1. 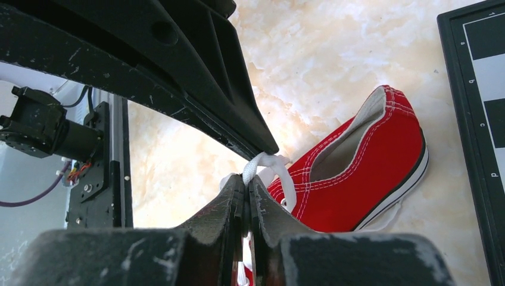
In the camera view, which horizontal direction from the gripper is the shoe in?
right
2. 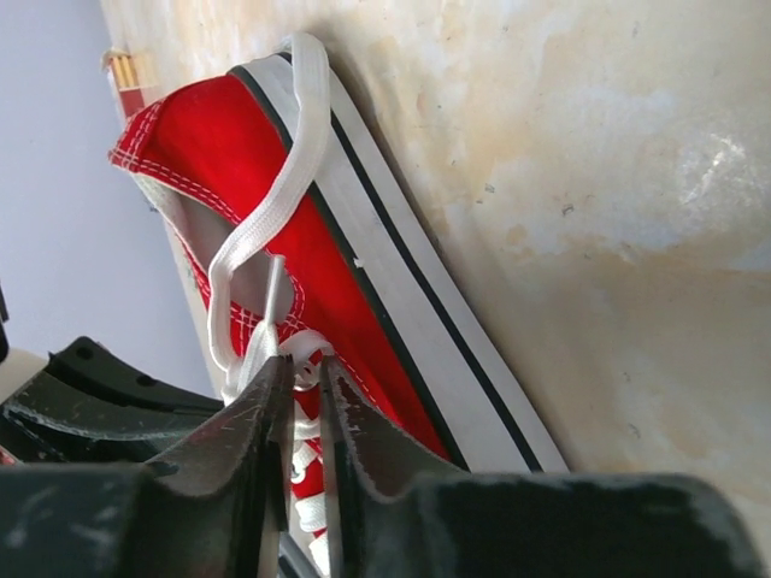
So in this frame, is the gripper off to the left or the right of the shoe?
right
